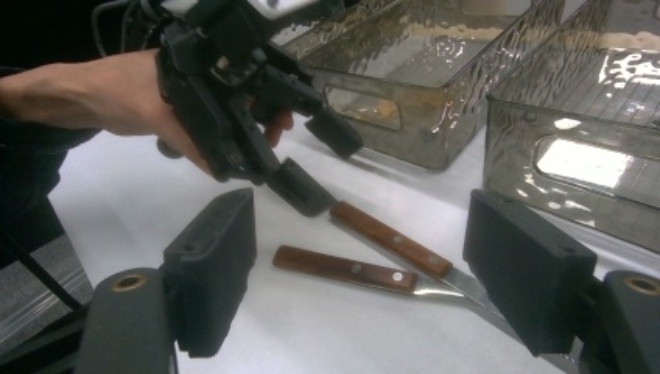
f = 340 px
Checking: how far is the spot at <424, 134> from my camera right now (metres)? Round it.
About 0.26 m from the camera.

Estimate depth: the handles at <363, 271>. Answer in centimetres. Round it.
21 cm or so.

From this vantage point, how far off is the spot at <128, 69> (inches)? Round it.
Approximately 8 in.

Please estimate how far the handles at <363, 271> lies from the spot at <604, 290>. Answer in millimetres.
About 157 mm, straight-line.

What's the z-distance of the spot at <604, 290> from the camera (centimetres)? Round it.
The depth is 6 cm.

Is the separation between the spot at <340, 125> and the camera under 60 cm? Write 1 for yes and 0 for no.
1

